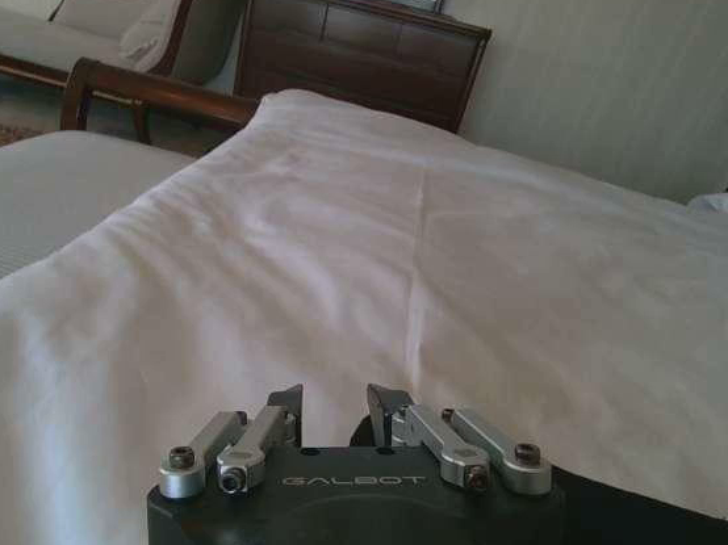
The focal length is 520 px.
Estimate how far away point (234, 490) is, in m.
0.128
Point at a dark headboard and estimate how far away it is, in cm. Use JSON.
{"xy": [369, 53], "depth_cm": 243.4}
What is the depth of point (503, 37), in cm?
272.5
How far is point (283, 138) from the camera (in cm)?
81.4
